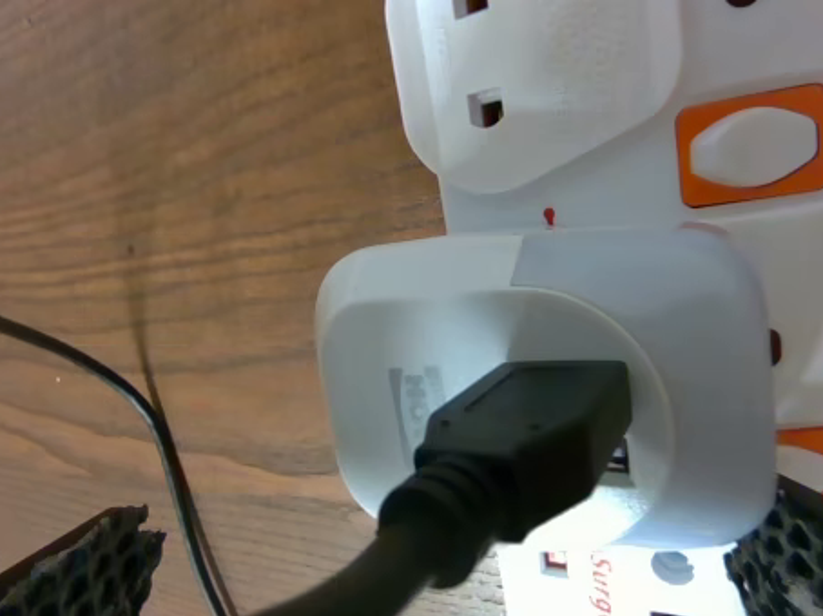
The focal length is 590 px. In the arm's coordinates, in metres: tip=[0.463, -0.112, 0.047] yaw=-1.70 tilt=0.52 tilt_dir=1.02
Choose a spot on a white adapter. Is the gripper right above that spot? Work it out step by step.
White adapter: at (448, 307)
Spot straight below the gripper: (530, 417)
Offset right in the image ≈ 0.005 m (measured in the arm's xy plane; from this camera angle, the point appears left of the landing spot)
Offset up in the image ≈ 0.039 m
Image right, in the arm's axes = (cos(yaw), sin(yaw)) = (cos(-1.70), sin(-1.70)) = (-0.129, -0.992)
Image up, in the arm's axes = (-sin(yaw), cos(yaw)) = (0.992, -0.129)
Move = offset right × image right + offset up × image up = 0.005 × (-0.129, -0.992) + 0.039 × (0.992, -0.129) = (0.038, -0.010) m
Goal = tip + move = (0.463, -0.112) + (0.038, -0.010) = (0.501, -0.122) m
Length of the move = √(0.038² + (-0.010)²) = 0.039 m
Lined up (within 0.02 m)? 0.039 ≥ 0.02, so no
